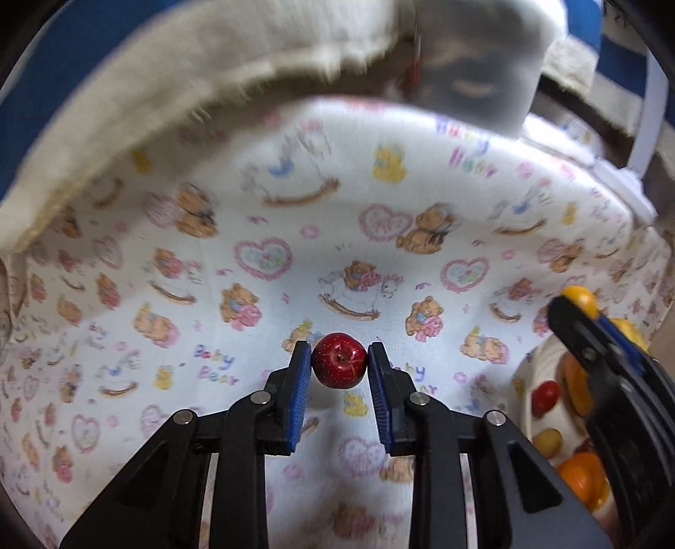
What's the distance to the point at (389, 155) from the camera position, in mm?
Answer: 106 mm
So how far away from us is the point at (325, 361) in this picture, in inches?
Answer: 4.5 in
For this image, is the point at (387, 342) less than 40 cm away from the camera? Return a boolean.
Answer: true
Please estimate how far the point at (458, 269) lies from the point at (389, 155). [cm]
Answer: 9.1 cm
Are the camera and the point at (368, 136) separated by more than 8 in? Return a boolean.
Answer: false
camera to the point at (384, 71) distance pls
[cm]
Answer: 11.7 cm
